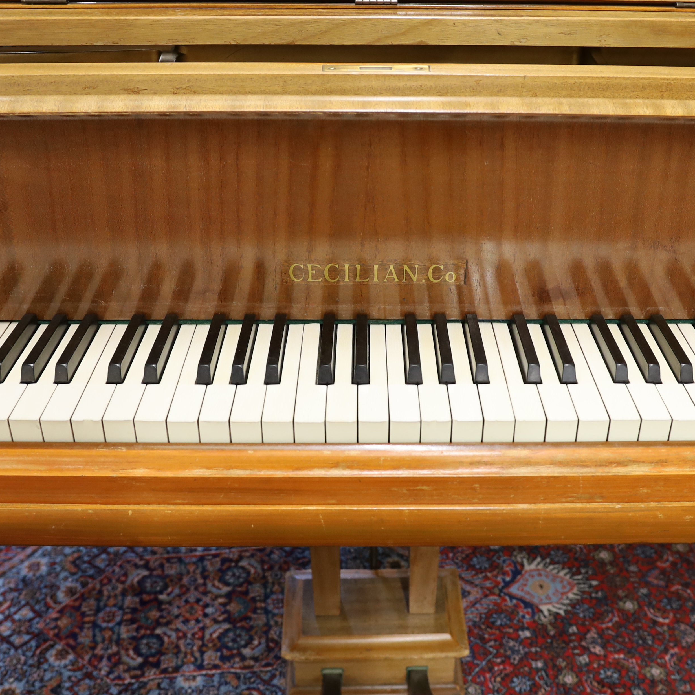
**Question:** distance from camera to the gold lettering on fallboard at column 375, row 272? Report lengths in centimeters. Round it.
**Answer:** Approximately 86cm

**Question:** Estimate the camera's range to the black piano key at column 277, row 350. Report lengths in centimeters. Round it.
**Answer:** Approximately 82cm

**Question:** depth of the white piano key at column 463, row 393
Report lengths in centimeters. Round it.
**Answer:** Approximately 80cm

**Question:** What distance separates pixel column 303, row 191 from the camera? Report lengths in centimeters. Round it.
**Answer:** Approximately 82cm

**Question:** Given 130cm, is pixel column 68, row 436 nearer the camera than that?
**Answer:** Yes

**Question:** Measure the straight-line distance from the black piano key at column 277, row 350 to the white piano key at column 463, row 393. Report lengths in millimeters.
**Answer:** Approximately 150mm

